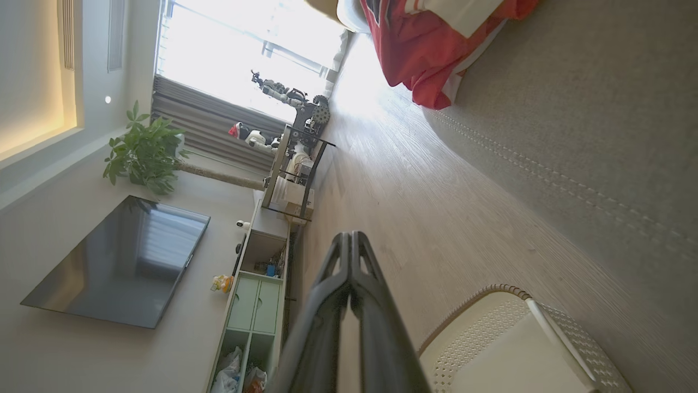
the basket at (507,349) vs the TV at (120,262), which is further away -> TV
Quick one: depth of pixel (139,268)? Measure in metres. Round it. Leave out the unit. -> 2.1
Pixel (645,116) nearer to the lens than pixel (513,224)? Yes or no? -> yes
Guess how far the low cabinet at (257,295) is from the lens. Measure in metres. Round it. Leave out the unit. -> 1.9
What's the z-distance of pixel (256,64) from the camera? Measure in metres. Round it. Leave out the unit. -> 3.7
